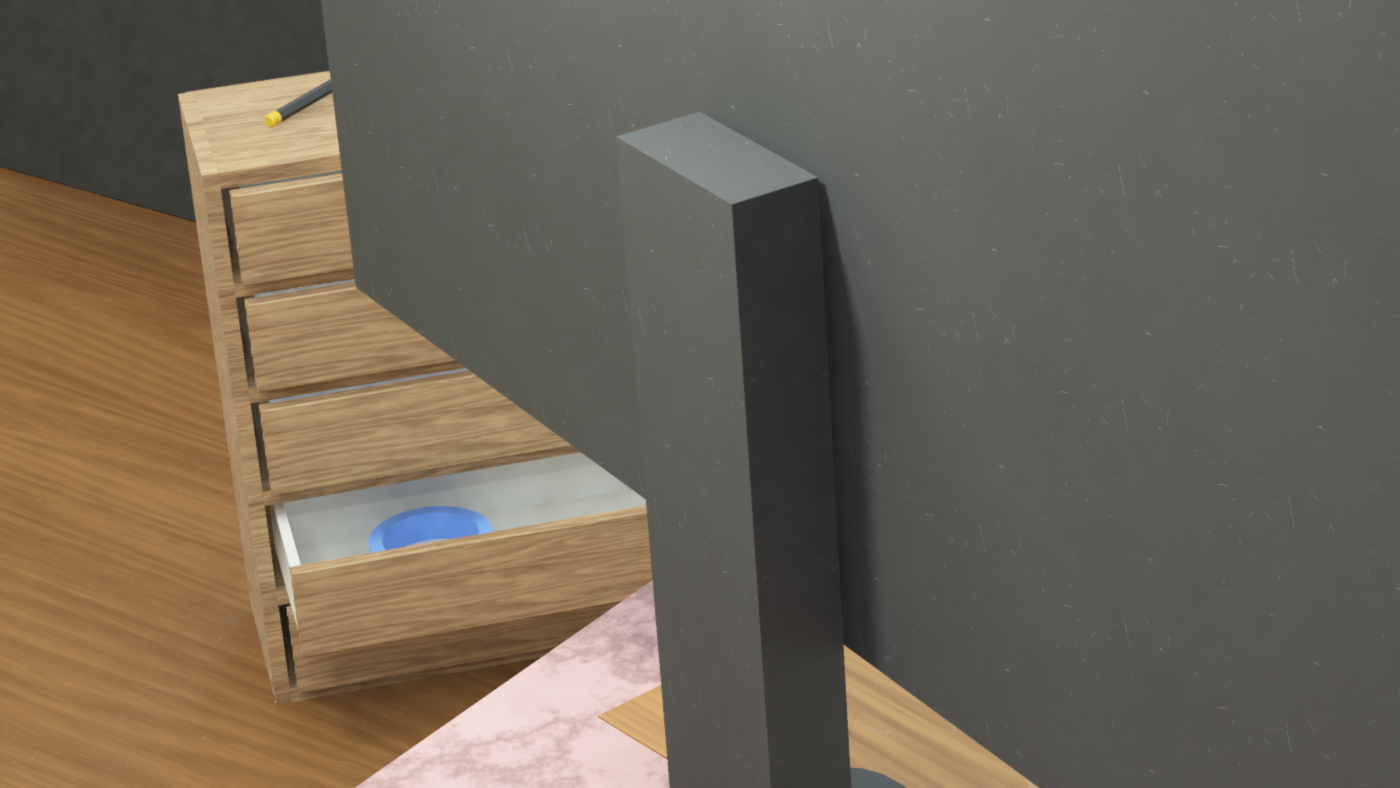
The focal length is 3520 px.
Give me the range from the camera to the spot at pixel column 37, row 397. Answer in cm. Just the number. 328.8
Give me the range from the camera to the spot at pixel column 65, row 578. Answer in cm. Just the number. 297.5
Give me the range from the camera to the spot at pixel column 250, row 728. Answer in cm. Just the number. 274.2
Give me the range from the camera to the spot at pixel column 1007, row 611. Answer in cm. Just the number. 84.6
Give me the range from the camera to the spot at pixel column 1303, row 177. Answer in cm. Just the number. 69.7
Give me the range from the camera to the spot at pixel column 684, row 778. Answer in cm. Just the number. 97.0
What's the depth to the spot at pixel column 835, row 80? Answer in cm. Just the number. 84.2
